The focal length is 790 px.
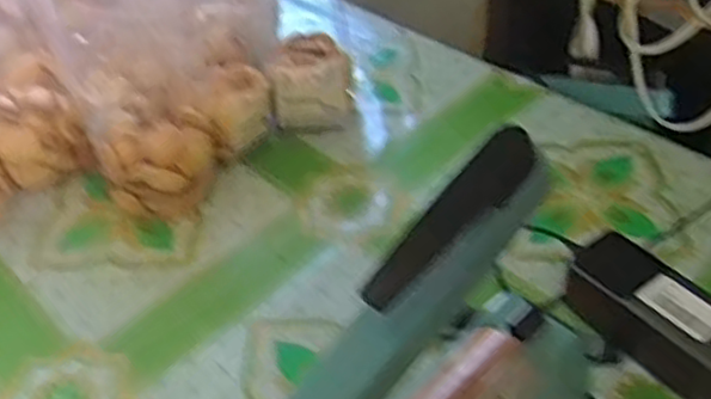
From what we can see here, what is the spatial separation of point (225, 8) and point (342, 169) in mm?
212

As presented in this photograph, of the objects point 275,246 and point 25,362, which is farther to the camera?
point 275,246

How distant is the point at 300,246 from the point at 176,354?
13.8 centimetres

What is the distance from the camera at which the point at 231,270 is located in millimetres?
668

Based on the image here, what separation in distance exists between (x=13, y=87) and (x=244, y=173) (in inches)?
9.50

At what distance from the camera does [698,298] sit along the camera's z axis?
1.830ft

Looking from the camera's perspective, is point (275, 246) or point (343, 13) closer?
point (275, 246)

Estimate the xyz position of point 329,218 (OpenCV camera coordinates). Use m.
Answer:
(-0.024, 0.016, 0.710)

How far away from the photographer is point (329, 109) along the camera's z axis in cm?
77.4

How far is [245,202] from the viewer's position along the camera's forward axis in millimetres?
729

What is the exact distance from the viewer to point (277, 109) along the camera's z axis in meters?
0.77

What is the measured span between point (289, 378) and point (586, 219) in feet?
0.94

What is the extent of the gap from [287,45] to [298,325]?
1.026 ft

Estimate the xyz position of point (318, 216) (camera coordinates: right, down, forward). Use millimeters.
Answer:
(-34, 15, 709)

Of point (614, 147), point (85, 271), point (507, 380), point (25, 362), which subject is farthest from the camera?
point (614, 147)

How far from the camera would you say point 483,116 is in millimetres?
796

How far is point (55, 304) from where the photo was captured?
65.2 centimetres

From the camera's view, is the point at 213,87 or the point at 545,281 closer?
the point at 545,281

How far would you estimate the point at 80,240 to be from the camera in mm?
704

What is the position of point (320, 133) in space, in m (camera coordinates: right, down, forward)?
(-0.035, -0.066, 0.782)

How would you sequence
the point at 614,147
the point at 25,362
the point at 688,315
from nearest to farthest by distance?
the point at 688,315
the point at 25,362
the point at 614,147

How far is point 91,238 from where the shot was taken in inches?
27.78

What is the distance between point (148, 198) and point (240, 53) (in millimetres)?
192
